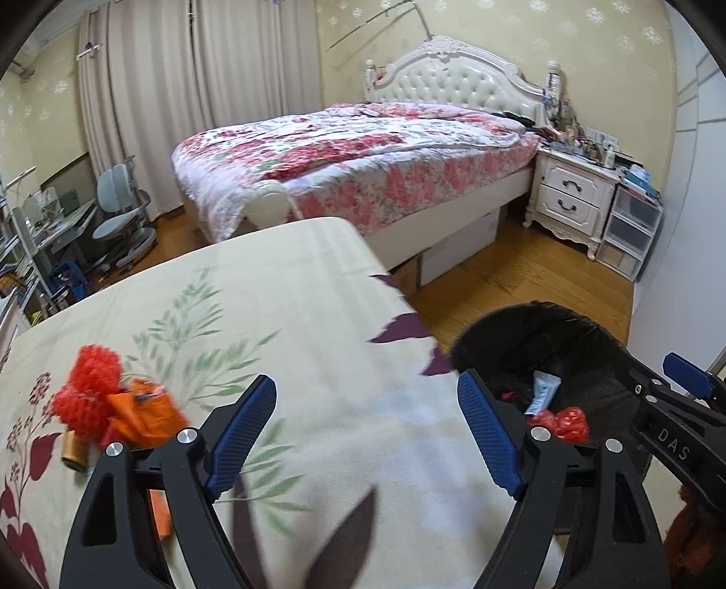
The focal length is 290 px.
Q1. Give me the range from the camera to the point at (458, 100).
A) 89 cm B) 178 cm
A1. B) 178 cm

Q2. Give me the range from the camera to the point at (188, 327).
A) 22 cm B) 5 cm C) 11 cm
A2. A) 22 cm

Q3. Give me the range from the camera to the point at (416, 107).
A) 314 cm B) 664 cm C) 148 cm
A3. C) 148 cm

Q4. Give me the range from the camera to the point at (369, 81).
A) 820 cm B) 123 cm C) 231 cm D) 435 cm
A4. C) 231 cm

Q5. Give me the range from the camera to the point at (151, 356).
A) 33 cm B) 20 cm C) 12 cm D) 7 cm
A5. B) 20 cm

Q6. Give me the range from the camera to the point at (414, 284).
A) 116 cm B) 173 cm
A6. A) 116 cm

Q7. Estimate the camera's range to the point at (378, 74).
A) 223 cm B) 126 cm C) 691 cm D) 392 cm
A7. A) 223 cm

